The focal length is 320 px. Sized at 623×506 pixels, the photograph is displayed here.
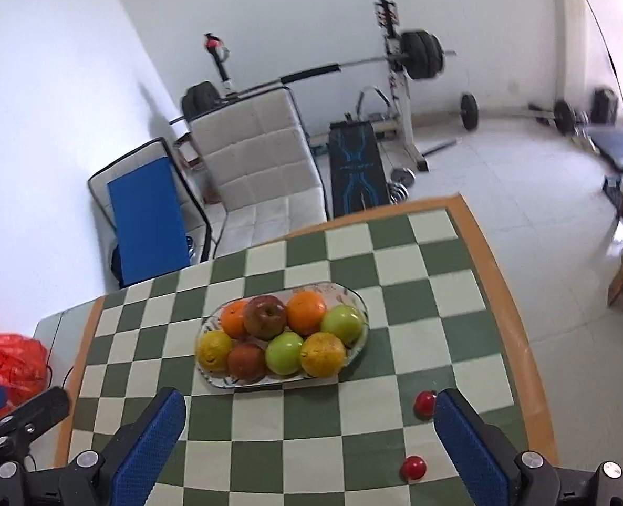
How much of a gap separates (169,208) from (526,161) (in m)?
2.045

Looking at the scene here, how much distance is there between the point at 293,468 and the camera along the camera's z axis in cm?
34.8

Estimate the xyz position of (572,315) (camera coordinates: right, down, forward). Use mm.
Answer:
(1100, 210, 1017)

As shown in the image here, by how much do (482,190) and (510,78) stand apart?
119.5cm

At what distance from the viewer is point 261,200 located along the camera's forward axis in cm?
125.9

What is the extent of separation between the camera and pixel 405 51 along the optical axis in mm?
1528

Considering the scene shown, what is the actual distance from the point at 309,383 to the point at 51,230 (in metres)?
1.066

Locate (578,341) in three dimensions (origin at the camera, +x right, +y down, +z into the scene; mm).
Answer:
(1076, 303, 939)

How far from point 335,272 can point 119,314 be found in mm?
493

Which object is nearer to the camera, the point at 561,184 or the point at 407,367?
the point at 407,367

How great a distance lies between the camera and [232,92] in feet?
5.670

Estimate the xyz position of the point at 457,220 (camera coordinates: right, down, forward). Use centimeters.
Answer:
(26.8, -6.6, 55.4)

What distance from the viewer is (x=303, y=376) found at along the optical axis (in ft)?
1.338

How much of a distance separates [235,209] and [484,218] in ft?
3.936

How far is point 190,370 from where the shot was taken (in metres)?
0.487

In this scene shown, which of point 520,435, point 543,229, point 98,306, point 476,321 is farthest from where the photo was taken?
point 543,229

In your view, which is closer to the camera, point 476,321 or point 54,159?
point 476,321

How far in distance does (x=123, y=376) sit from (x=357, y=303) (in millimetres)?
462

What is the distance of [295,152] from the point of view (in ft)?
3.735

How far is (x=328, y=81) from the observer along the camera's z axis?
1954 millimetres

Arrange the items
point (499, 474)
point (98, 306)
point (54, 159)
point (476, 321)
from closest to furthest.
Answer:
point (499, 474) < point (476, 321) < point (98, 306) < point (54, 159)

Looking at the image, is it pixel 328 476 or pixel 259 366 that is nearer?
pixel 328 476

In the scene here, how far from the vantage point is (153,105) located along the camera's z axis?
1739mm
